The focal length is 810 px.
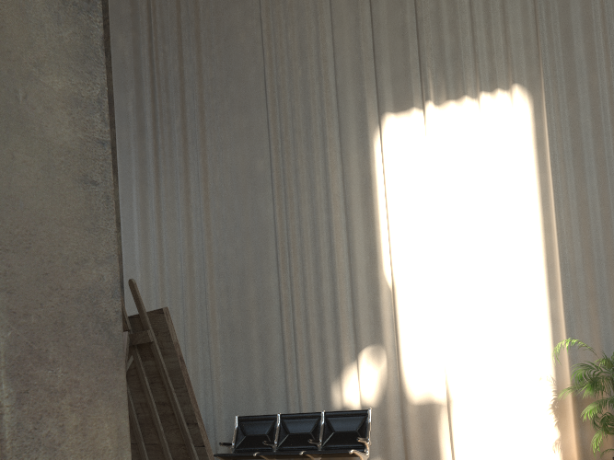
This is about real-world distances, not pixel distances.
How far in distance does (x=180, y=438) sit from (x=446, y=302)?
6835 millimetres

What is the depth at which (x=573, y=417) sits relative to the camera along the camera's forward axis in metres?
8.87

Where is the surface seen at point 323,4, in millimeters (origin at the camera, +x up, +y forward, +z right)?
(2889, 11072, 208)

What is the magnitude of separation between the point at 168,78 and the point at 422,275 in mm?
4814

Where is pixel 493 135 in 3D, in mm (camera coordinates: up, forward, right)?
(1079, 9811, 2184)

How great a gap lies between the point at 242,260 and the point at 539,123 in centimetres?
413

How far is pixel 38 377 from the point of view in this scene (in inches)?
96.2

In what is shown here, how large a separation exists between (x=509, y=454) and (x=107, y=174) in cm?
752

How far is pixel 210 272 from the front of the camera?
441 inches

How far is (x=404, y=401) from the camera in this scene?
9715 mm

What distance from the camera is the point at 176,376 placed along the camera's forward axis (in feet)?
10.2

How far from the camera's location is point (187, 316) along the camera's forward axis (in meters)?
11.2

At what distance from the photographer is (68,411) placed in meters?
2.54

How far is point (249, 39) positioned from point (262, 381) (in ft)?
15.2

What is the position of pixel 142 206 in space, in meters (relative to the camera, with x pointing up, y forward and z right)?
(0.33, 11.88, -2.40)

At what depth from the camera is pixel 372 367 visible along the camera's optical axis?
10032mm

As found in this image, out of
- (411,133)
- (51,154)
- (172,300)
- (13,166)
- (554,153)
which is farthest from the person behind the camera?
(172,300)

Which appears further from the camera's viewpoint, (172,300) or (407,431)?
(172,300)

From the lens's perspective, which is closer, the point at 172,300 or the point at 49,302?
the point at 49,302

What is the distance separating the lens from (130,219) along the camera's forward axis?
1196 cm

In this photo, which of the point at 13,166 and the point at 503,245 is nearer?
the point at 13,166

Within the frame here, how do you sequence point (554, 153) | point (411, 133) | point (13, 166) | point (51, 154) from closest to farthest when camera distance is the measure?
point (13, 166) → point (51, 154) → point (554, 153) → point (411, 133)

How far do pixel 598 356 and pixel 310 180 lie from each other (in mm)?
4199
